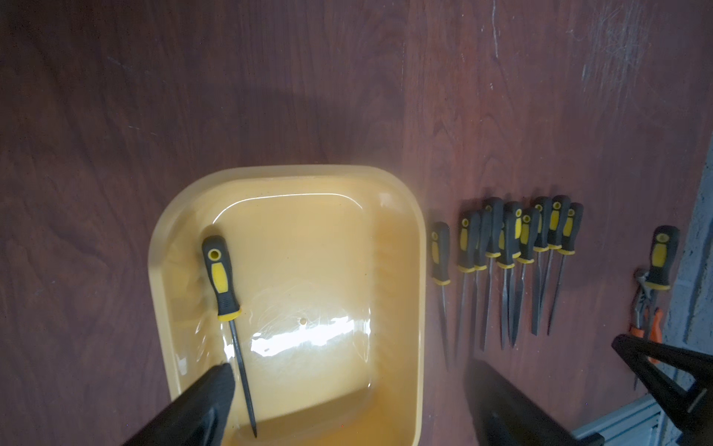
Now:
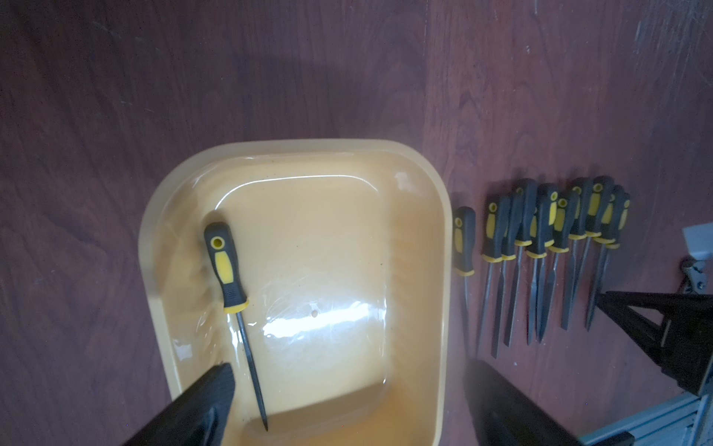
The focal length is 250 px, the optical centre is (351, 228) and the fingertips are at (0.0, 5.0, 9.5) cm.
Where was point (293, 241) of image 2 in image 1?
[285, 253]
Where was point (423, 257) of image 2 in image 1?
[402, 267]
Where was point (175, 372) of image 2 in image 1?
[175, 375]
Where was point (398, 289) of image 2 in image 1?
[381, 298]
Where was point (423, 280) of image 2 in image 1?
[402, 288]
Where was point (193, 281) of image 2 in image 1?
[190, 291]
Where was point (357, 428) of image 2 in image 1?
[343, 432]
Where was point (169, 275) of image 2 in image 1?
[172, 284]
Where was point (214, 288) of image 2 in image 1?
[209, 297]
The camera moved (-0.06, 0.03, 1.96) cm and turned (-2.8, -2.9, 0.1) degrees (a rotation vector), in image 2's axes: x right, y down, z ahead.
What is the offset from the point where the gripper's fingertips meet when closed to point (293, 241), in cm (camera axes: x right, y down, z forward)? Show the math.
In image 1: (285, 253)
Lens distortion: small
With the camera's turn undone = (285, 253) rotated by (2.8, 2.9, -0.1) degrees = (299, 241)
Disparity in x = 299 - 293 = 6 px, too small to triangulate
Depth by eye ≈ 19.3 cm
Right of the camera = (x - centre x) × depth / focal length = (293 - 351) × 19.3 / 250 = -4.5 cm
Down from the camera = (y - centre y) × depth / focal length = (241 - 228) × 19.3 / 250 = 1.0 cm
Offset = (right, down, depth) - fingertips = (-4.5, 1.0, 19.3) - (0.0, 5.0, 9.5) = (-4.5, -4.0, 9.8) cm
Would closing now pinch that exact spot? no
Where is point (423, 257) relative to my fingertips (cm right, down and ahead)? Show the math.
In image 1: (402, 267)
Lens distortion: small
With the camera's turn undone = (402, 267) rotated by (2.8, 2.9, -0.1) degrees = (415, 255)
Disparity in x = 415 - 423 = -8 px, too small to triangulate
Depth by eye ≈ 17.5 cm
Right of the camera = (x - centre x) × depth / focal length = (423 - 351) × 17.5 / 250 = 5.0 cm
Down from the camera = (y - centre y) × depth / focal length = (257 - 228) × 17.5 / 250 = 2.0 cm
Offset = (right, down, depth) - fingertips = (5.0, 2.0, 17.5) - (0.0, 5.0, 9.5) = (5.0, -3.0, 8.0) cm
Would closing now pinch that exact spot? no
